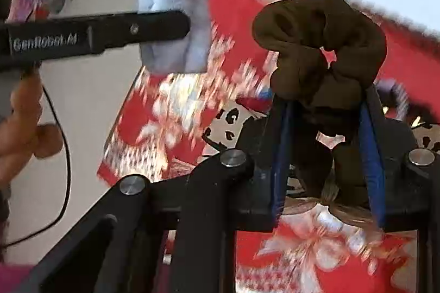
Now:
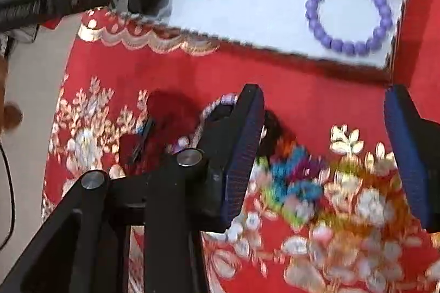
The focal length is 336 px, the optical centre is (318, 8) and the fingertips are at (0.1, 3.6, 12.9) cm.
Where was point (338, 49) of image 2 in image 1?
out of view
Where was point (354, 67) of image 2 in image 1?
out of view
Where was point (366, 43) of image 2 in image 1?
out of view
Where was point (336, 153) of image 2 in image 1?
out of view
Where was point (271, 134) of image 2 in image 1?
[425, 126]
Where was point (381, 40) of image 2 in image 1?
out of view
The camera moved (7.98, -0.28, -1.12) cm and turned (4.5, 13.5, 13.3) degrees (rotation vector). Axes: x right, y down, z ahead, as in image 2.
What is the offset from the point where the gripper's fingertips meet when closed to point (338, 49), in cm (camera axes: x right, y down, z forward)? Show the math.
Same point in image 1: out of view, so can't triangulate
Estimated depth ≈ 24.6 cm
Right of the camera = (x − centre x) × depth ÷ focal length = (338 − 318) × 24.6 ÷ 336 = 1.5 cm
Down from the camera = (y − centre y) × depth ÷ focal length = (49 − 8) × 24.6 ÷ 336 = 3.0 cm
From the fingertips = (right, down, depth) − fingertips = (1.5, 3.0, 24.6) − (0.1, 3.6, 12.9) = (1.4, -0.6, 11.7) cm
Between the fingers? no
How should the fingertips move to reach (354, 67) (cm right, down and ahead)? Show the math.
Same point in image 1: out of view, so can't triangulate
Estimated depth ≈ 21.6 cm
Right of the camera = (x − centre x) × depth ÷ focal length = (354 − 318) × 21.6 ÷ 336 = 2.3 cm
Down from the camera = (y − centre y) × depth ÷ focal length = (67 − 8) × 21.6 ÷ 336 = 3.8 cm
From the fingertips = (right, down, depth) − fingertips = (2.3, 3.8, 21.6) − (0.1, 3.6, 12.9) = (2.2, 0.2, 8.7) cm
Between the fingers? no
